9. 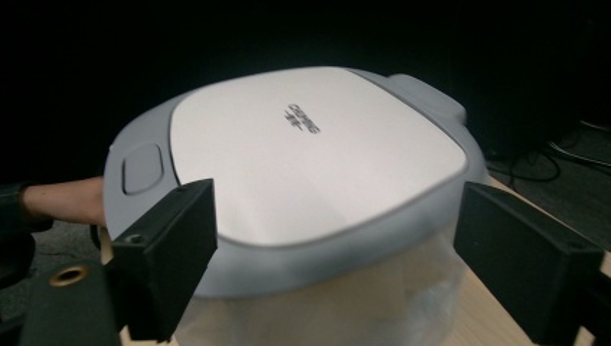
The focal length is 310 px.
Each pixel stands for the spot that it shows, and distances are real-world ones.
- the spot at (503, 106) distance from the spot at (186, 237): 1.732 m
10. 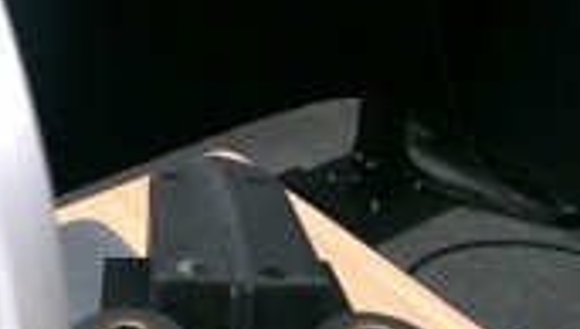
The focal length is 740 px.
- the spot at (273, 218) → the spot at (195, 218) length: 0.010 m
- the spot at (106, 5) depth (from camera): 1.194 m
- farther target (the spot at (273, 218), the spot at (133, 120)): the spot at (133, 120)
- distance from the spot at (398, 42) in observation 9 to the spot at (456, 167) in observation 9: 1.218 m
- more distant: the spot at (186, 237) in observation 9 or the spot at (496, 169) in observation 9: the spot at (496, 169) in observation 9
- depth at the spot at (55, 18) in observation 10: 1.137 m
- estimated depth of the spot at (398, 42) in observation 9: 1.231 m
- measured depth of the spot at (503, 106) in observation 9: 1.474 m
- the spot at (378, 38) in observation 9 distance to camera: 1.153 m
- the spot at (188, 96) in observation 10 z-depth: 1.404 m
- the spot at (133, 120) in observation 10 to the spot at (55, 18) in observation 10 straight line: 0.267 m
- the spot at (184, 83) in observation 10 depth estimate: 1.386 m
